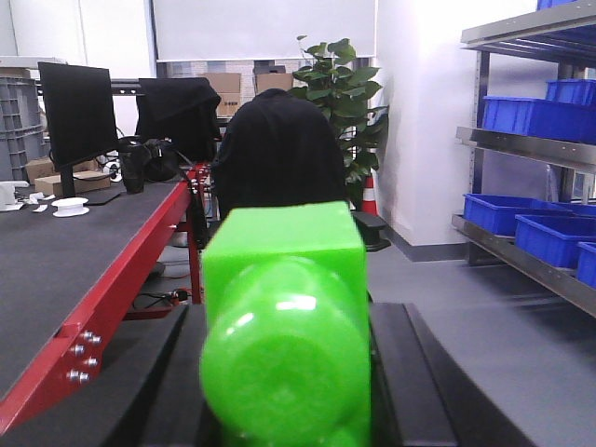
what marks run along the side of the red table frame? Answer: a row of small whitish dots
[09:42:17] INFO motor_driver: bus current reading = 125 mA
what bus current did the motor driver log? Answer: 125 mA
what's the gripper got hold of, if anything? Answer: looks like a bright green object with a rounded front
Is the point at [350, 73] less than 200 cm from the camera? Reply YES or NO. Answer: NO
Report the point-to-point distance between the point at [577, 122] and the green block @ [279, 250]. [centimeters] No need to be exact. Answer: Around 235 cm.
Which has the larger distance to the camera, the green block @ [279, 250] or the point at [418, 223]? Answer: The point at [418, 223].
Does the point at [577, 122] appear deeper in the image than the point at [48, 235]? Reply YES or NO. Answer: YES
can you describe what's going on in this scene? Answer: it's an indoor workspace seen from a gripper camera, with a bright green object up close between dark fingers. on the left is a dark table with a red edge, a monitor and some odds and ends, and on the right are metal shelves with blue bins. a leafy plant, a black-draped shape and cardboard boxes are in the background.
